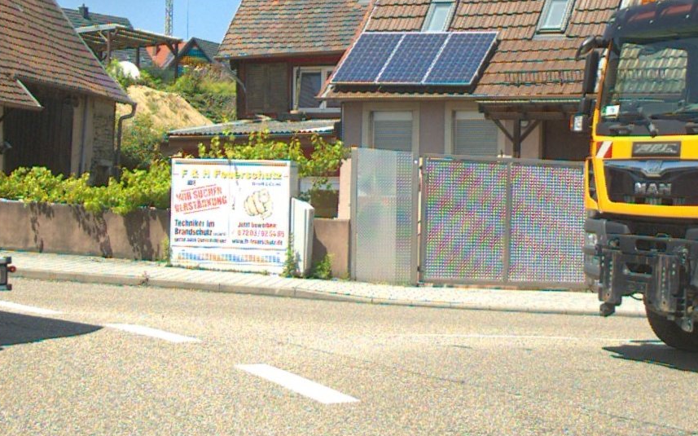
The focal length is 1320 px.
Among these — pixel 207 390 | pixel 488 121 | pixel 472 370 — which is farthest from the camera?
pixel 488 121

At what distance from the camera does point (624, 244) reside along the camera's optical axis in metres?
11.4

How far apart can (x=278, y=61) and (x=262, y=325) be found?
18.1 meters

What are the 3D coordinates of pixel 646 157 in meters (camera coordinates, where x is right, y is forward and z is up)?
(2.51, 11.14, 0.48)

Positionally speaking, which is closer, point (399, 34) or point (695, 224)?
point (695, 224)

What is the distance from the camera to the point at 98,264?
63.1 ft

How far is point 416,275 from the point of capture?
19.5m

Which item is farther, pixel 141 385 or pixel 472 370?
pixel 472 370

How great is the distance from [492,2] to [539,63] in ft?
7.24

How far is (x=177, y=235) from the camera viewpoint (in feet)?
63.5

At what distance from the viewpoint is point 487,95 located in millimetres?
24179

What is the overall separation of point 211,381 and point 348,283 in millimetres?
9797

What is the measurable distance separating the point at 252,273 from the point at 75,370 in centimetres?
953

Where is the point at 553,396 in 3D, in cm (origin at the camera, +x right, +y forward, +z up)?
(138, 897, -115)

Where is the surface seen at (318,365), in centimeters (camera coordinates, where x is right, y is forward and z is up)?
(-23, 995, -106)

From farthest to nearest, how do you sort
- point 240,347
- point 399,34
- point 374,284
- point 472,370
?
point 399,34, point 374,284, point 240,347, point 472,370

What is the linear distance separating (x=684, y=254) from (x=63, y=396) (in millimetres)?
5032

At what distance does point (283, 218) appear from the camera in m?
19.1

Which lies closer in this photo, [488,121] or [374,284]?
[374,284]

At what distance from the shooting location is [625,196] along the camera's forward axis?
1137 centimetres

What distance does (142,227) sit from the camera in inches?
792

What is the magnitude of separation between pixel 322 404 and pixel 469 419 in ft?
3.15

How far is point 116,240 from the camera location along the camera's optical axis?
796 inches
